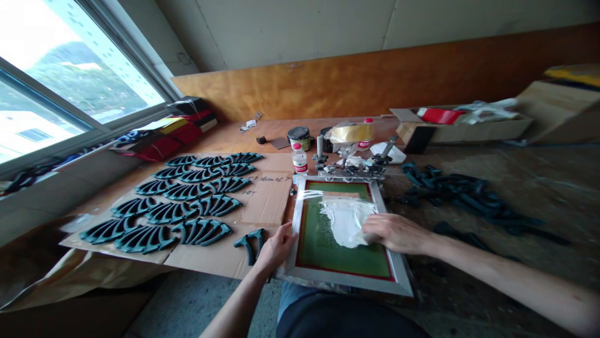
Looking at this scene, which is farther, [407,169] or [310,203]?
[407,169]

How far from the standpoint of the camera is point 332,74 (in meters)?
0.91

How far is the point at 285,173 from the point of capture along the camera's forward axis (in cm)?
74.0

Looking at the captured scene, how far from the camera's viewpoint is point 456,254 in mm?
248

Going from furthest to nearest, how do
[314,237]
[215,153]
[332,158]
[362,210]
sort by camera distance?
1. [215,153]
2. [332,158]
3. [362,210]
4. [314,237]

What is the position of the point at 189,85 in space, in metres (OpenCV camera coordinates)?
(-0.890, -0.885, 1.088)

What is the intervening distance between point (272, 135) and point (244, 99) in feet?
1.59

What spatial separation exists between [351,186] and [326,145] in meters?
0.38

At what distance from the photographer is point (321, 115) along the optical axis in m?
1.24

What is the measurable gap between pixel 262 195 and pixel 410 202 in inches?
22.24

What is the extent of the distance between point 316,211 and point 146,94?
209.4cm

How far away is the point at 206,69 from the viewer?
4.155ft

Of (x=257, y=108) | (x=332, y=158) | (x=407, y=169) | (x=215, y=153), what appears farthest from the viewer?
(x=257, y=108)

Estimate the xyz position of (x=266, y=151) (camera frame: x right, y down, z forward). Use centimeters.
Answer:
(-21.7, -14.9, 91.8)

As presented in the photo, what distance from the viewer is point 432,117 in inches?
28.46

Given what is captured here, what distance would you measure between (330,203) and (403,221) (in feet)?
0.67

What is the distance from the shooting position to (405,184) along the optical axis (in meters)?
0.63

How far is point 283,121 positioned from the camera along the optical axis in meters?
1.27

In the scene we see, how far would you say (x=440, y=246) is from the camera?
0.26 m

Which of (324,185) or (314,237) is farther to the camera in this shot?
(324,185)

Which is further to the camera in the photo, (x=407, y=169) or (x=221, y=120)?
(x=221, y=120)

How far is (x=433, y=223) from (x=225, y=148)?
1.14 meters

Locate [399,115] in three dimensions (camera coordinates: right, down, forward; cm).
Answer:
(50.6, -35.9, 76.8)
